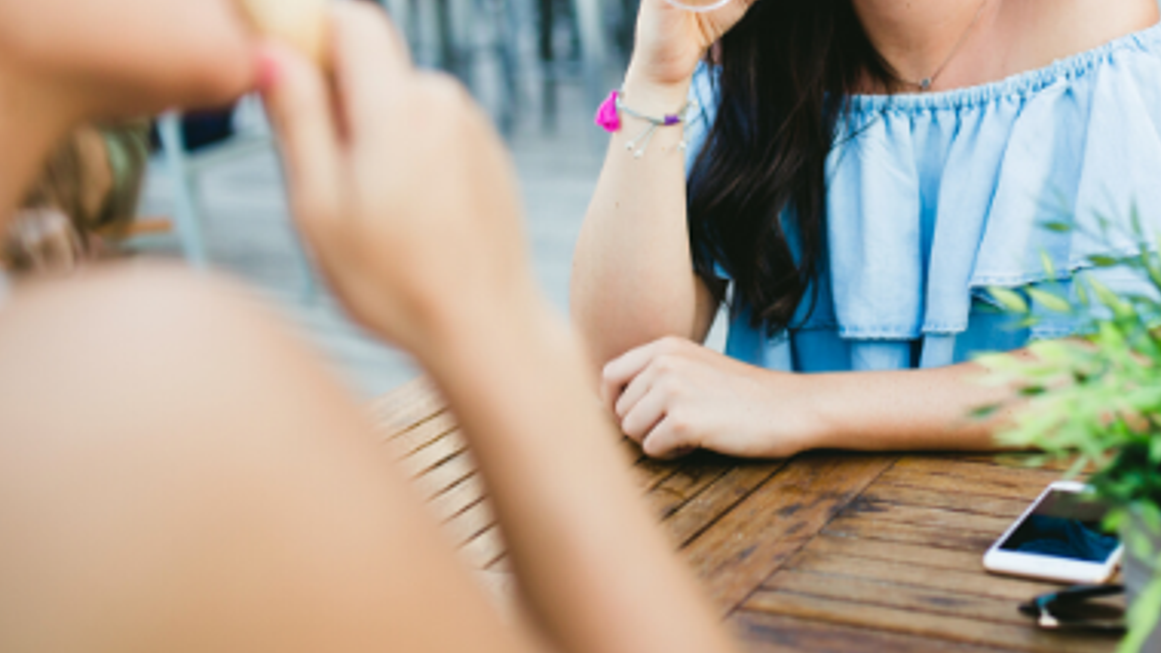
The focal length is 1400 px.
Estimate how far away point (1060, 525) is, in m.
1.005
